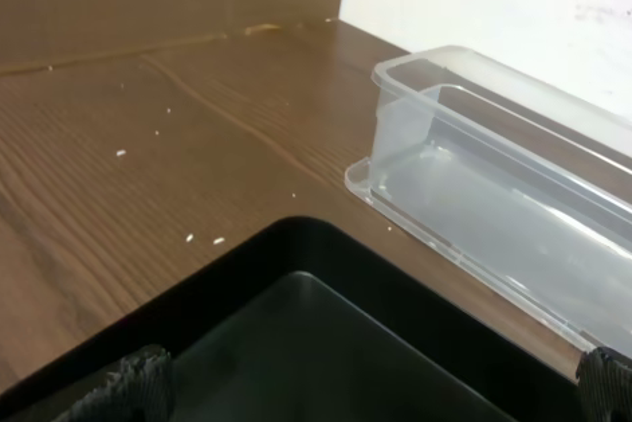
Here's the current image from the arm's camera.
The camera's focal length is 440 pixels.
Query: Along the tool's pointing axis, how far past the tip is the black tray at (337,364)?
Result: 10.8 cm.
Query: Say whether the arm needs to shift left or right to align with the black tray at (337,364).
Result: Left.
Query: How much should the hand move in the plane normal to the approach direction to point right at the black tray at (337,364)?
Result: Left 2.1 cm and down 10.6 cm.
